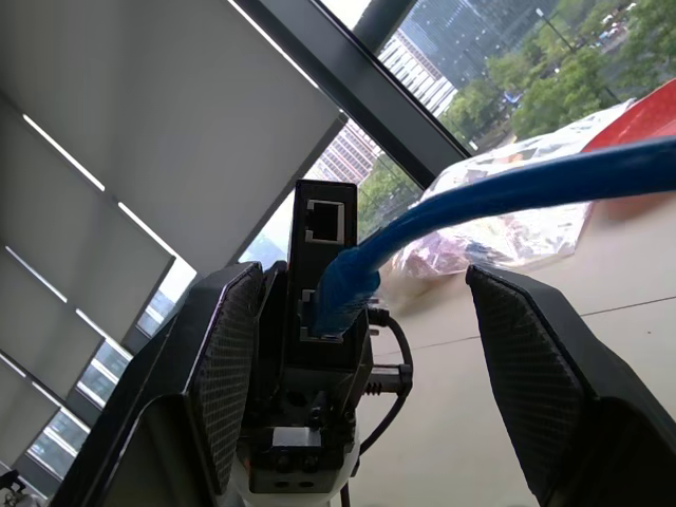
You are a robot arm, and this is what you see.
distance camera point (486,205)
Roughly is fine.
6 cm
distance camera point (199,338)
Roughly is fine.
7 cm
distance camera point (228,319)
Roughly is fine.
8 cm
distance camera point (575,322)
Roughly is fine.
7 cm
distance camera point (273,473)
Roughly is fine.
15 cm
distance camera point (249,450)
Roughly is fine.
15 cm
